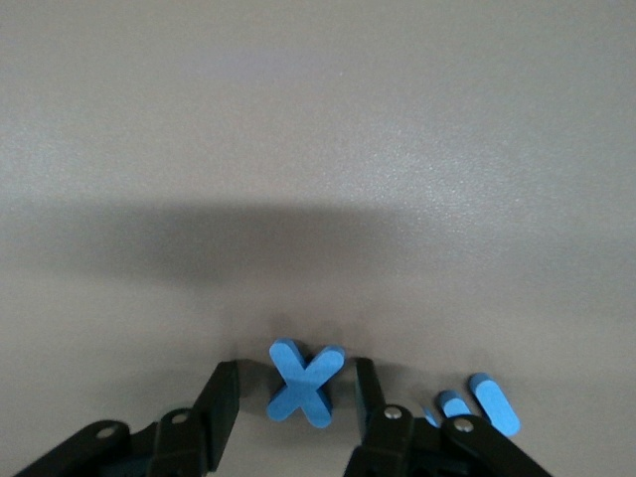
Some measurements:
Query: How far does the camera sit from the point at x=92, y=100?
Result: It's 0.149 metres away.
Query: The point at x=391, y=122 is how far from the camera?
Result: It's 0.145 metres away.
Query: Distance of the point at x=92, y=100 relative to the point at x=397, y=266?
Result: I'd say 0.135 metres.
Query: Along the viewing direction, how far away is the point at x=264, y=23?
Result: The camera is 0.144 metres from the point at x=264, y=23.
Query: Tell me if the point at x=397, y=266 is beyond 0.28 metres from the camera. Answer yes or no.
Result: No
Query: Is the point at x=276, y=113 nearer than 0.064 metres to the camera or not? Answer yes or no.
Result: No
